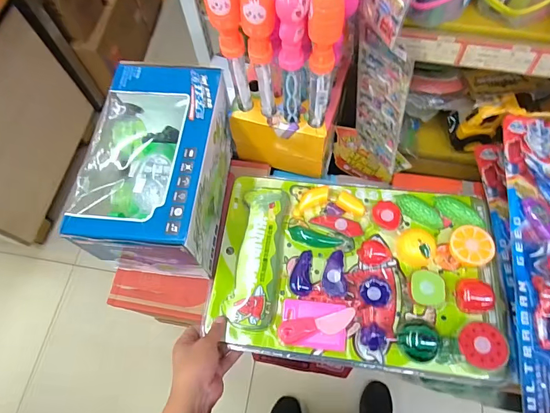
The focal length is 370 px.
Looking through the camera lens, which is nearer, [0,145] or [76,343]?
[0,145]

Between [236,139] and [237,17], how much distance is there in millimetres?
246

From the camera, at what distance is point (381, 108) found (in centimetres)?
52.1

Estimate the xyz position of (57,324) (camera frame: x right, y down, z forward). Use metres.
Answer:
(-0.848, 0.461, 1.437)

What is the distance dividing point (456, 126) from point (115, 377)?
1.607m

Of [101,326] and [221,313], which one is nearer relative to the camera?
[221,313]

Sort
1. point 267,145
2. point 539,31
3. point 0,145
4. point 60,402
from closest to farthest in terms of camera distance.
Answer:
1. point 539,31
2. point 267,145
3. point 0,145
4. point 60,402

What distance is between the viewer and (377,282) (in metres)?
0.532

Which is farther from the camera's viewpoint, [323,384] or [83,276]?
[83,276]

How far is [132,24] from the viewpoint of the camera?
5.968 ft

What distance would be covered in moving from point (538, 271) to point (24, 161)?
1.578 m

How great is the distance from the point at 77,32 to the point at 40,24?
0.139m

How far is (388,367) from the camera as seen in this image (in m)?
0.520

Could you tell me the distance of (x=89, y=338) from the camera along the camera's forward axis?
1518mm

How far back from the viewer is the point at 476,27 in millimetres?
465

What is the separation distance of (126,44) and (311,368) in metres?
1.724

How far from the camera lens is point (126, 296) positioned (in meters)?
0.602

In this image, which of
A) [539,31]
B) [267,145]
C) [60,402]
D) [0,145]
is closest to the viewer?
[539,31]

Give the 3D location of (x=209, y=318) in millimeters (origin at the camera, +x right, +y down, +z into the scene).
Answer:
(-103, 175, 573)

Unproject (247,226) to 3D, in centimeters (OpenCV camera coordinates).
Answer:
(-4.6, 3.3, 61.7)

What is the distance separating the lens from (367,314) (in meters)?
0.547

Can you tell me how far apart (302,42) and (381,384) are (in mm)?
1251

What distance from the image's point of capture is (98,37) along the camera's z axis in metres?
1.566
